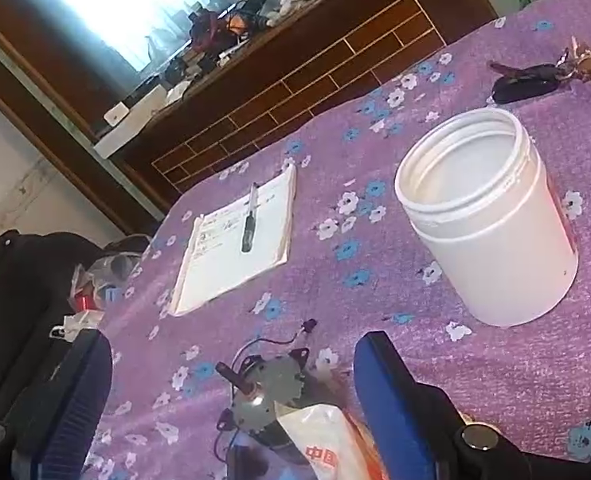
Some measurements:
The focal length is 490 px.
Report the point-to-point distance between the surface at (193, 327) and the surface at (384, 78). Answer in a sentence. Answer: They're about 87.3 cm apart.
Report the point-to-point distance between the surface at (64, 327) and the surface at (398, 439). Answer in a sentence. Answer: They're about 144.8 cm apart.
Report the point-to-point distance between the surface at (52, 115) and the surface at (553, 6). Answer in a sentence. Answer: They're about 175.2 cm apart.
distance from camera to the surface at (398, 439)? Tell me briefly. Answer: Maybe 8.9 cm.
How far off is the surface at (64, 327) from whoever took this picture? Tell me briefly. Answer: Estimated at 133.4 cm.
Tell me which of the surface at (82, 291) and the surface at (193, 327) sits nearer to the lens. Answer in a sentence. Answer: It looks like the surface at (193, 327) is nearer.
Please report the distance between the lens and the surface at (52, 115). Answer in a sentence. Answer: The depth is 168.5 cm.
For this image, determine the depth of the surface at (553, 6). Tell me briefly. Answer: Roughly 48.1 cm from the viewpoint.
